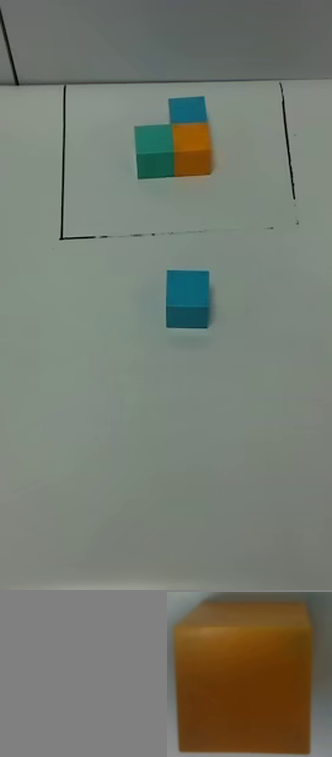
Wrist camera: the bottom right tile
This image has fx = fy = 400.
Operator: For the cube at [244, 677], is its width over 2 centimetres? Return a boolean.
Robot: True
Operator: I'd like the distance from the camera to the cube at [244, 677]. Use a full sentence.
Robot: The cube at [244, 677] lies at roughly 0.118 metres from the camera.
